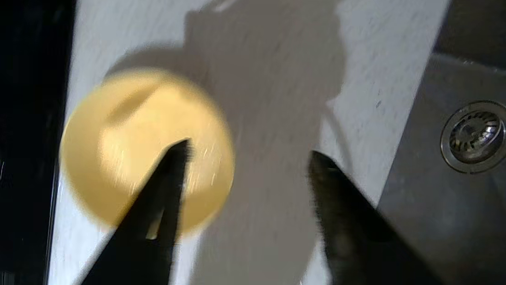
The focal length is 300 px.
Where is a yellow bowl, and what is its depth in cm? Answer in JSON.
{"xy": [148, 110], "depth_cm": 25.5}
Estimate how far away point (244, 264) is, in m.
0.295
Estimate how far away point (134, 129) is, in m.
0.259
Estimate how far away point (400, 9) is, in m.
0.248
